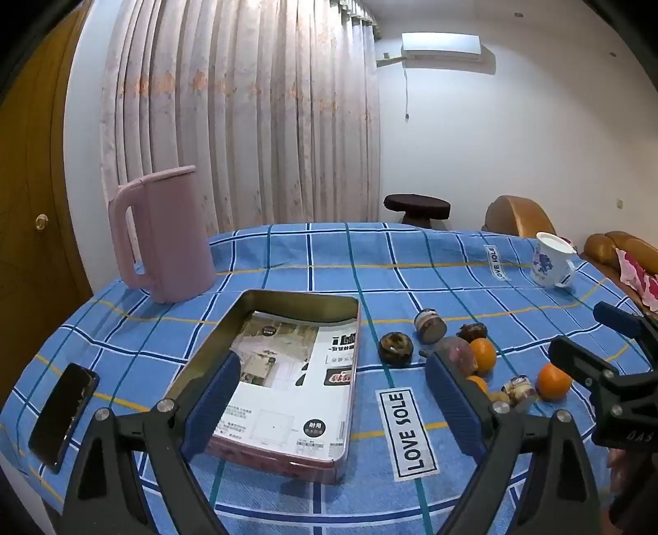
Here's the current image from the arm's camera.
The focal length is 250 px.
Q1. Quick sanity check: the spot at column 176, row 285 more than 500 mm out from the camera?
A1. No.

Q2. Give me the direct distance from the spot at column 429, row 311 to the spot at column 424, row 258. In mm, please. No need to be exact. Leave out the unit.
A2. 203

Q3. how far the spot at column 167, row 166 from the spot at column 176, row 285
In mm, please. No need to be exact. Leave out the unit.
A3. 738

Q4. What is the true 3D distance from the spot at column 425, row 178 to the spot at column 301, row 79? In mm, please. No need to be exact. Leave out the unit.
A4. 1683

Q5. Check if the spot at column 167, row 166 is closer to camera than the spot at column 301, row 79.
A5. Yes.

